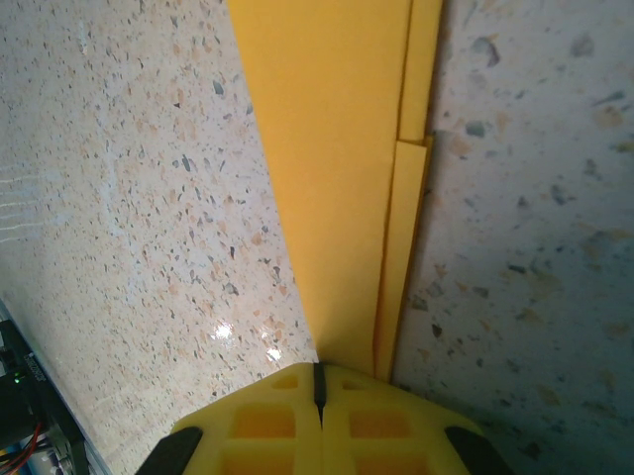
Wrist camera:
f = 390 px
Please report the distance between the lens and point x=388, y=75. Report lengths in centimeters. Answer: 6.2 cm
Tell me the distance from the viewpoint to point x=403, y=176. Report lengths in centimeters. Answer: 6.5 cm
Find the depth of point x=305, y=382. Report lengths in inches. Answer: 3.1 in
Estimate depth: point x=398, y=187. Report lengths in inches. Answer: 2.6 in
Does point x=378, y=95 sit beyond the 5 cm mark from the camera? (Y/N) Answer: Y
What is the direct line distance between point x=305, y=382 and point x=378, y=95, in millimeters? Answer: 56 mm
